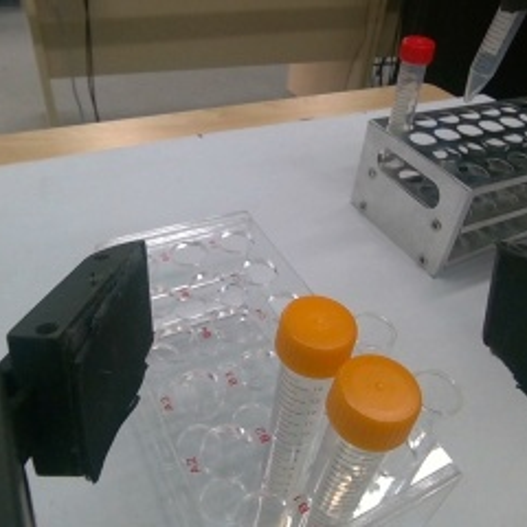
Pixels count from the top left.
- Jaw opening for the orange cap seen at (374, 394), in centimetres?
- Maybe 2 cm.
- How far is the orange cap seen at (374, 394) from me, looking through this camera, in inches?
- It's about 4 in away.
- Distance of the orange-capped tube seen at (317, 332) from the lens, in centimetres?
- About 12 cm.
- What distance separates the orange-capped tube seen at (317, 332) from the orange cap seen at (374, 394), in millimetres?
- About 22 mm.
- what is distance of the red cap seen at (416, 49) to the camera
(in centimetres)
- 30 cm or so.
